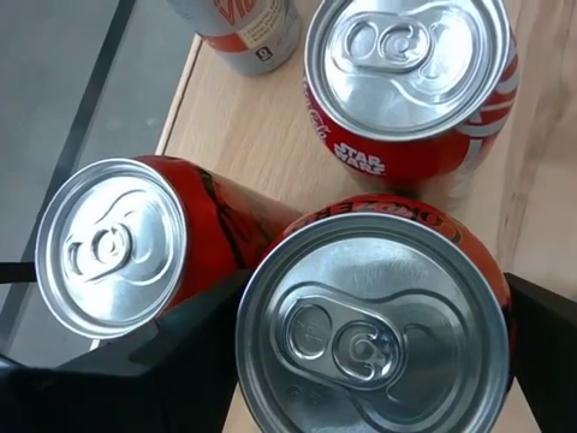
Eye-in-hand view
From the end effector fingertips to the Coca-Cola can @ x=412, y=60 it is 6 cm.
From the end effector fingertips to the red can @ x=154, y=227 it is 7 cm.
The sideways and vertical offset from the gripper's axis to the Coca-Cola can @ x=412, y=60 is 1 cm right and 6 cm up.
